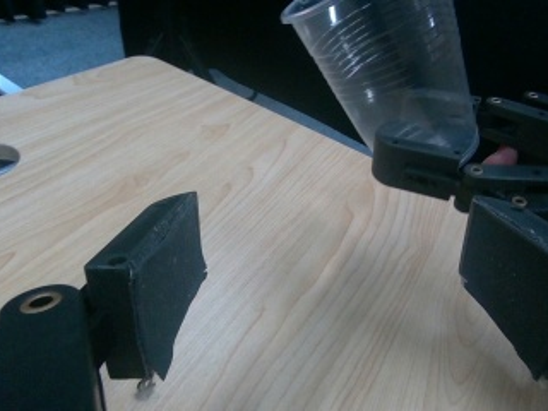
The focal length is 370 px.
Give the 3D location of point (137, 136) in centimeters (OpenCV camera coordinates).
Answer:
(-13.2, -6.8, 37.1)

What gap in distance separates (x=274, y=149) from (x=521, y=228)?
1.057 ft

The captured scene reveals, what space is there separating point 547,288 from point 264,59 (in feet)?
4.577

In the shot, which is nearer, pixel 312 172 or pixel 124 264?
pixel 124 264

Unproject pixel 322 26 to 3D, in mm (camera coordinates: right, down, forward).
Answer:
(18, -66, 137)

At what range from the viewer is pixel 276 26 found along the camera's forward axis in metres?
1.255

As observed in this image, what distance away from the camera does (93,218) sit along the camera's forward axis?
288 mm

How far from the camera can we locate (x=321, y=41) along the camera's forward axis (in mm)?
141

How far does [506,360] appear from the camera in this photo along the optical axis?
0.797 feet

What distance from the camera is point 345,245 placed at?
0.302 metres

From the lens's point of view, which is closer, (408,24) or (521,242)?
(521,242)

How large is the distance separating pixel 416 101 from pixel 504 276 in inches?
3.63

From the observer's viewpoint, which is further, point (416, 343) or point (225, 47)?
point (225, 47)

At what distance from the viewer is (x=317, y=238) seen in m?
0.303

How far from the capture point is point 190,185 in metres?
0.329

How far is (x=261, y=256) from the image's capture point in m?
0.282

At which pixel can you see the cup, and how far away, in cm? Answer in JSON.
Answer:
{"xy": [389, 67], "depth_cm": 14.3}

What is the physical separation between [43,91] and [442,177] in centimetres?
41.4
